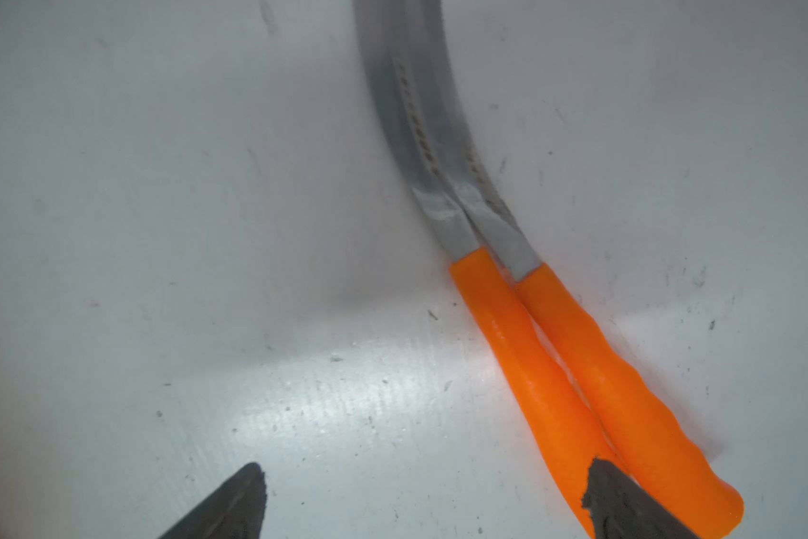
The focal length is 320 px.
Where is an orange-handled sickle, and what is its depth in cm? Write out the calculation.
Pixel: (666, 463)
Opposite edges: (518, 283), (727, 534)
Apparent span = sqrt((727 - 518)^2 + (534 - 283)^2) = 327 px
Real span ≈ 12.4 cm
Depth = focal length * real span / apparent span = 320 * 12.4 / 327 = 12.1 cm
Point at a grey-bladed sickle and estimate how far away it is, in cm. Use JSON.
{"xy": [392, 94], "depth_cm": 10.1}
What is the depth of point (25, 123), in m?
0.10
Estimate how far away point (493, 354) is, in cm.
13.0
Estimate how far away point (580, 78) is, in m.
0.11
